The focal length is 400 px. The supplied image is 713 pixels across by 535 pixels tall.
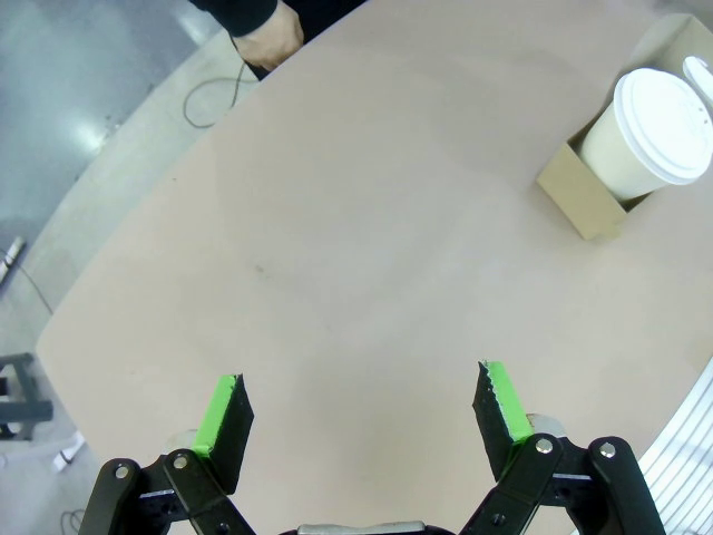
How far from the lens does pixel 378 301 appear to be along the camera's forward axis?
0.39 m

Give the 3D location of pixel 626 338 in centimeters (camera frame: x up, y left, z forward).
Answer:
(-6.8, -28.2, 35.1)

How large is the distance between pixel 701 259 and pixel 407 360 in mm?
371

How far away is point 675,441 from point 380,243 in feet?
1.83

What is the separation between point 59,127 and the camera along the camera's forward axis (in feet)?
5.50

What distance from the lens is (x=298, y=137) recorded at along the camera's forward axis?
0.42 meters

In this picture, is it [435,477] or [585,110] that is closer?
[435,477]

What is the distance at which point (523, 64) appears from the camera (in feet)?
1.34

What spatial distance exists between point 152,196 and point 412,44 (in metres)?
0.36

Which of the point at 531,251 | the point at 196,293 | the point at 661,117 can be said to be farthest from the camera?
the point at 196,293

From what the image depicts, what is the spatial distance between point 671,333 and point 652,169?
24.7cm

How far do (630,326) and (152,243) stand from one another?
1.764 feet

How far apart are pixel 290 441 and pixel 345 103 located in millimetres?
367

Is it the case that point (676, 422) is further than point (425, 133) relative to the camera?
Yes

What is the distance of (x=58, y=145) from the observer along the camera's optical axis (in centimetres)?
165.8

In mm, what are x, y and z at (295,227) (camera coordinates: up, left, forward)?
(47, 62, 410)

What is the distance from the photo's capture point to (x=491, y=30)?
16.46 inches

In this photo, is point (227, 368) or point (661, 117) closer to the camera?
point (661, 117)

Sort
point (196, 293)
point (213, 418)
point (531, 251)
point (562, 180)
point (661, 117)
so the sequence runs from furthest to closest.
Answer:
point (196, 293) > point (531, 251) > point (562, 180) > point (661, 117) > point (213, 418)

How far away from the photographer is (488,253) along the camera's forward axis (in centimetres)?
38.2

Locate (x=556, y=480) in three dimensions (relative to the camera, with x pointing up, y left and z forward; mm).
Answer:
(-49, -48, 79)

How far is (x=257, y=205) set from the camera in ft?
1.37

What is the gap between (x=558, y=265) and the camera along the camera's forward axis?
37.2 centimetres
